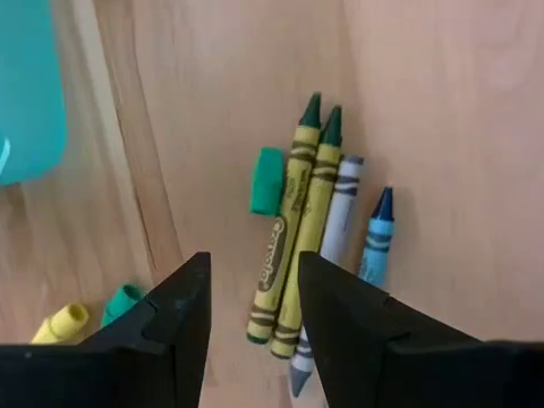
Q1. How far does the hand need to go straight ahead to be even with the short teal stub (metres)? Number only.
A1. 0.030

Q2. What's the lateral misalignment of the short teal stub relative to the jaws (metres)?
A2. 0.005 right

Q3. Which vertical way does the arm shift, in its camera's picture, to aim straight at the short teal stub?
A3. up

